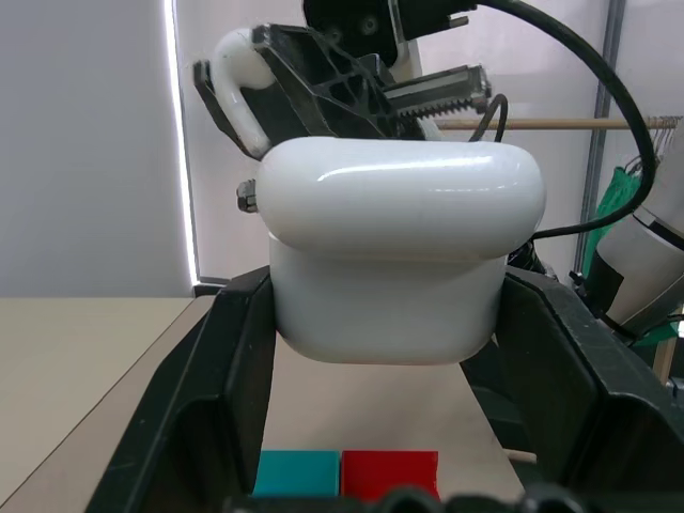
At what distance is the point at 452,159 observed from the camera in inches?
2.86

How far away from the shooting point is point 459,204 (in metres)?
0.07

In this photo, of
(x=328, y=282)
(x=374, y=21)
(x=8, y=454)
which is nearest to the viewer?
(x=328, y=282)

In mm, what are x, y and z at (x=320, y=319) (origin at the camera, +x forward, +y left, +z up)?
(88, 5, -13)

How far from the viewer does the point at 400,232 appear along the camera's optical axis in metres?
0.07

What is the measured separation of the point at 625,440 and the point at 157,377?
7.0 cm

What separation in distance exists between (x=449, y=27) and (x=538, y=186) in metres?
0.13

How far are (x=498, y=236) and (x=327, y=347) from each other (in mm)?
42

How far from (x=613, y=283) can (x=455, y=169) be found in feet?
1.05

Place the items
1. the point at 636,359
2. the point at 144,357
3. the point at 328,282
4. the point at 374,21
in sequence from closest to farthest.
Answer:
the point at 636,359 < the point at 328,282 < the point at 374,21 < the point at 144,357

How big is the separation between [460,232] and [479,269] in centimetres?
1.4

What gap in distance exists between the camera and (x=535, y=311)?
7.7 cm

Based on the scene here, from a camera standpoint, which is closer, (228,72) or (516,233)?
(516,233)

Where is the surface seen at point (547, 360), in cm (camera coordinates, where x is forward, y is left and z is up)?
(7.0, -3.4, -1.7)

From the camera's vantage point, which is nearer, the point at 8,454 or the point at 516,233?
the point at 516,233

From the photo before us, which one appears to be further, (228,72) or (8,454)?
(8,454)

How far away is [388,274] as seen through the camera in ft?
0.27

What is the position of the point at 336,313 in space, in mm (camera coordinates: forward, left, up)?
(87, 1, -11)

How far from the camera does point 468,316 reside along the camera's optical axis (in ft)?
0.28

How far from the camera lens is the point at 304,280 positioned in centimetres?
8.5

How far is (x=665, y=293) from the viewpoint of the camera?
30.3cm

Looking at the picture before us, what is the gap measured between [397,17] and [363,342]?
14.1 centimetres

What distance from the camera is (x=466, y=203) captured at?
0.07m
